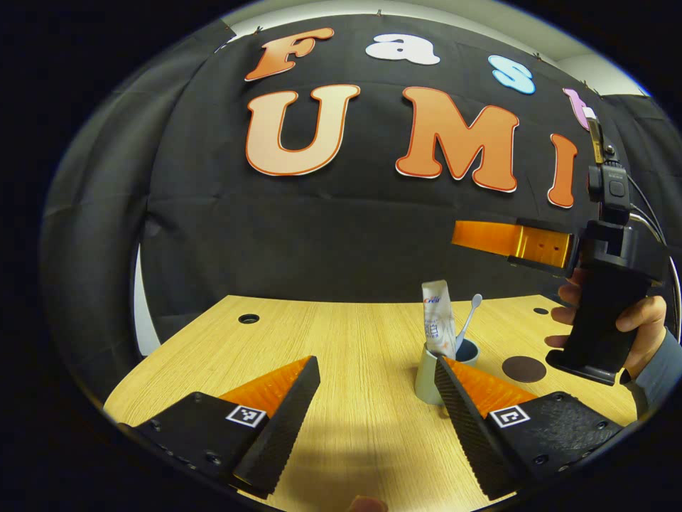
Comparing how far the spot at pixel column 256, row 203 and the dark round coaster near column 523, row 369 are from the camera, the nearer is the dark round coaster near column 523, row 369.
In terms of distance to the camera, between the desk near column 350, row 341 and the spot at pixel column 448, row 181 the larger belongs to the spot at pixel column 448, row 181.
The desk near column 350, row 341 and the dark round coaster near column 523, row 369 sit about 14.5 inches from each other.
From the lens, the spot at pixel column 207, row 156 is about 20.6 inches away.
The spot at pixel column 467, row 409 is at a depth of 2.7 inches.
